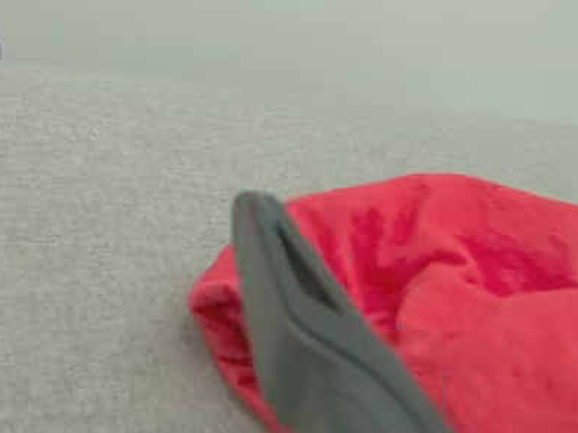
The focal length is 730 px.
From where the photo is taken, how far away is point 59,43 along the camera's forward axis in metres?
0.676

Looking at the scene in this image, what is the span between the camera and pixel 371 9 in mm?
824

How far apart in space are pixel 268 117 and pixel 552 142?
23.5 cm

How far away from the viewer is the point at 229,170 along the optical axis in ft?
1.124

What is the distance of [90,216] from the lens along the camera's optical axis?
0.891 ft

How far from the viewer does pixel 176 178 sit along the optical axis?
320 millimetres

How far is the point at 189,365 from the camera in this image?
235mm

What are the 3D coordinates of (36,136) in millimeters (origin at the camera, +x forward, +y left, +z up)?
(303, 109, 35)

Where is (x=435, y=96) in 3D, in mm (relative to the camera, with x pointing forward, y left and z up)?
(959, -170, 148)

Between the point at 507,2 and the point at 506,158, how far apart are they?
1.549 ft

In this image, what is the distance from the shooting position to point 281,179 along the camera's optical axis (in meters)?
0.354

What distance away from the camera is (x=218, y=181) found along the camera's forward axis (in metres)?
0.332

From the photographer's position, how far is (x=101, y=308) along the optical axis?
236 millimetres

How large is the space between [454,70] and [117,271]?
75.8 centimetres

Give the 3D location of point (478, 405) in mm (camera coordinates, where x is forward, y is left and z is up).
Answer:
(174, -38, -40)

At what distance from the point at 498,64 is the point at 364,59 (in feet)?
0.632
